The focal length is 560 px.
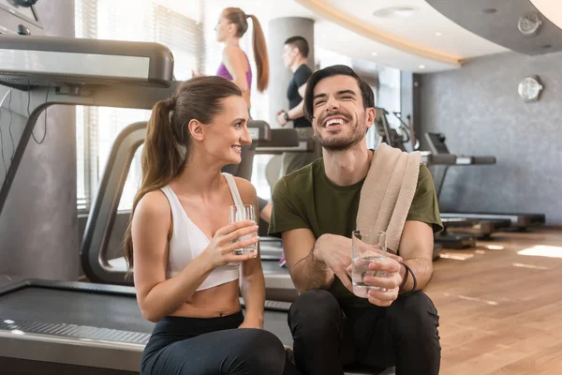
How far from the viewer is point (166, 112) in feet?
4.89

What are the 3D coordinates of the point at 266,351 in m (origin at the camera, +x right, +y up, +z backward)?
(-0.03, -0.35, -1.20)

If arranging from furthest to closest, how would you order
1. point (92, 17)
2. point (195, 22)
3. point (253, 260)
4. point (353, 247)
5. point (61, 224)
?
1. point (195, 22)
2. point (92, 17)
3. point (61, 224)
4. point (253, 260)
5. point (353, 247)

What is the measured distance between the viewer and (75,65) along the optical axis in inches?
73.2

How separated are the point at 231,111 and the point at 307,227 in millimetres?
429

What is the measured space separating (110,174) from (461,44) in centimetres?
671

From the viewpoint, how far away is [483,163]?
8258 mm

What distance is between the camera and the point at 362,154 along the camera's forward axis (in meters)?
1.68

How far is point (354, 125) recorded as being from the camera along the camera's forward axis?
1643 millimetres

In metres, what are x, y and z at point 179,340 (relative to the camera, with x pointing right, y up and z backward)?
(-0.24, -0.37, -1.34)

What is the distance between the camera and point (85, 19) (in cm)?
411

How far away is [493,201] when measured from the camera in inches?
357

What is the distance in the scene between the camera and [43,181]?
296cm

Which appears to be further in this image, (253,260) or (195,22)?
(195,22)

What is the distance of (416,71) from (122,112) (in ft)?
21.4

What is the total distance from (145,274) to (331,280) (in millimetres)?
517

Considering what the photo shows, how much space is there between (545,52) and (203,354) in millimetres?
8508

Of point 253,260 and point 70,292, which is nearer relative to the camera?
point 253,260

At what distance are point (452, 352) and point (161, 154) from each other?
59.9 inches

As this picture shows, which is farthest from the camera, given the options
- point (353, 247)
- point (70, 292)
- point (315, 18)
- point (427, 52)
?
point (427, 52)

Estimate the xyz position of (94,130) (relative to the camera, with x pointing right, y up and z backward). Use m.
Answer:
(-1.39, 0.42, -4.19)

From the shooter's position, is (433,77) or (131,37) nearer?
(131,37)

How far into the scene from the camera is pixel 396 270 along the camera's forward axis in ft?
4.18
